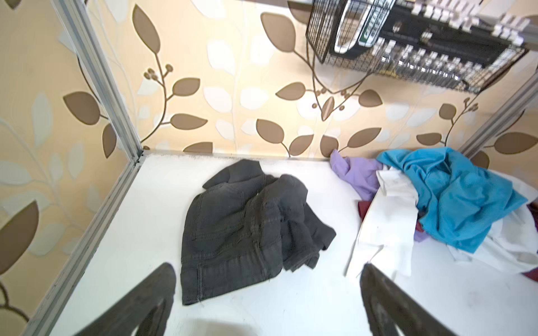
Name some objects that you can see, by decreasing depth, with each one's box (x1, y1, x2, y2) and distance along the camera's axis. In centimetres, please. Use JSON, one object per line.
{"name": "purple cloth", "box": [330, 150, 383, 201], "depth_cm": 62.8}
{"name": "dark red cloth", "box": [358, 201, 424, 232], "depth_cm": 54.3}
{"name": "purple cloth", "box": [414, 230, 429, 242], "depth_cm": 49.3}
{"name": "white cloth", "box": [346, 169, 418, 279], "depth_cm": 48.1}
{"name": "teal cloth", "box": [377, 148, 527, 253], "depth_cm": 48.1}
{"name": "black denim garment", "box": [180, 160, 336, 305], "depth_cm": 38.1}
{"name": "black wire basket", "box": [306, 0, 528, 93], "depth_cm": 35.1}

